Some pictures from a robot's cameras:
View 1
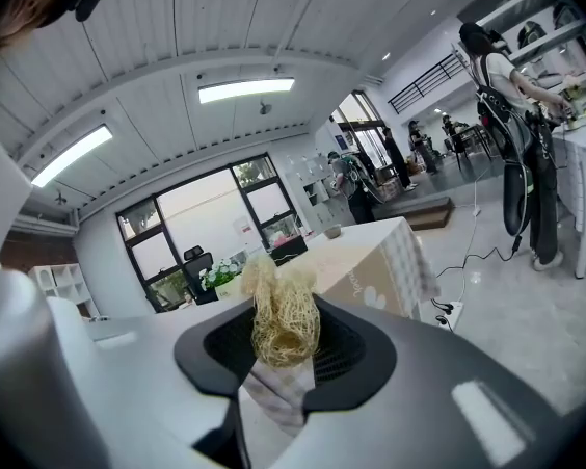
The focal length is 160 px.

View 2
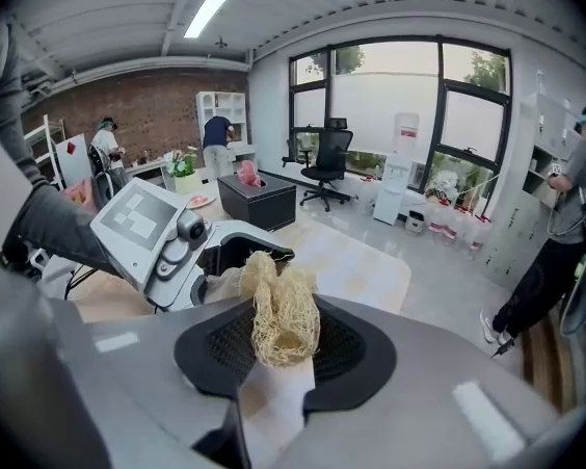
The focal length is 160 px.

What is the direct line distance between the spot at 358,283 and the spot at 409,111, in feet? 8.3 ft
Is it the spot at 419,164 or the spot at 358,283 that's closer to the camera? The spot at 358,283
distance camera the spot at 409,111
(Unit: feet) 4.7 ft
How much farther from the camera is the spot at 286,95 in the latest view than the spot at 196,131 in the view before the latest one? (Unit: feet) 1.6 ft
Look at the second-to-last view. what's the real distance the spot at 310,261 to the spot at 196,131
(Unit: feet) 9.0 ft
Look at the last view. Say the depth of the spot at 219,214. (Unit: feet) 1.4 ft
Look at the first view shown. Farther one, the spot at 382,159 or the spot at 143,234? The spot at 382,159
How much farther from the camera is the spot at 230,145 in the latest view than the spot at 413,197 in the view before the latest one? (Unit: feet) 1.6 ft
